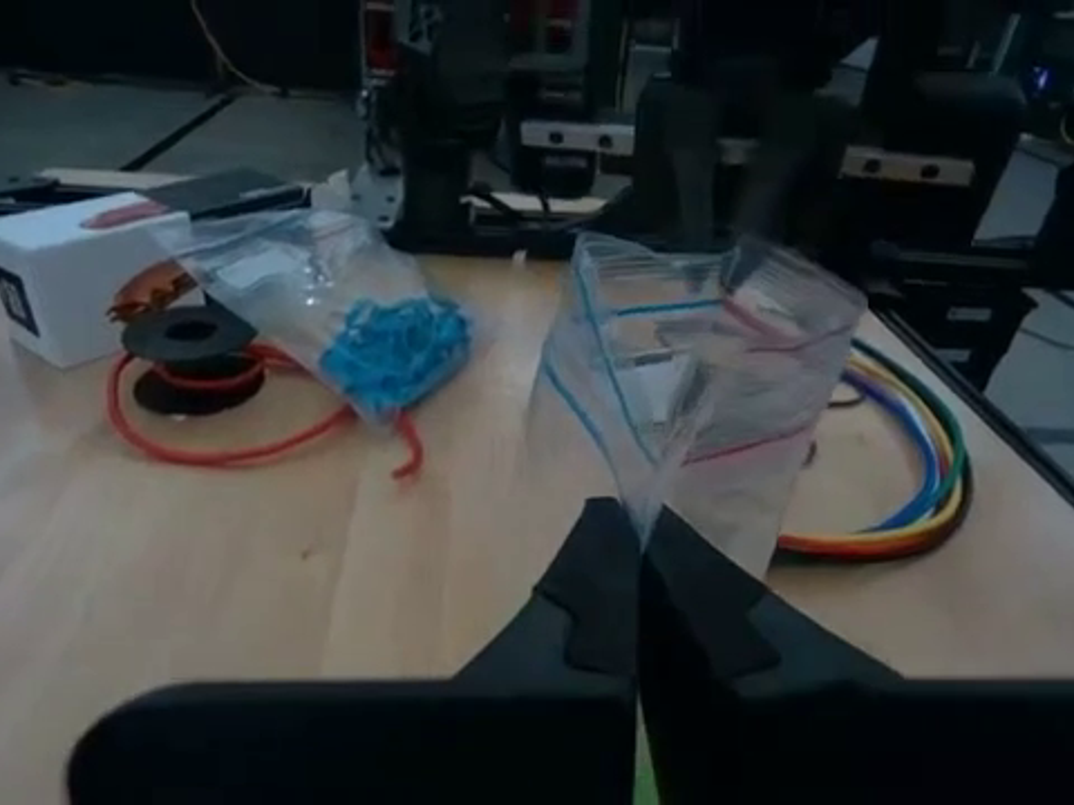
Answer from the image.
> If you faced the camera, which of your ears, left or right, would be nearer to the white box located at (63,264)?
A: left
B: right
B
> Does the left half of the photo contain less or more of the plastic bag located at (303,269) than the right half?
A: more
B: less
A
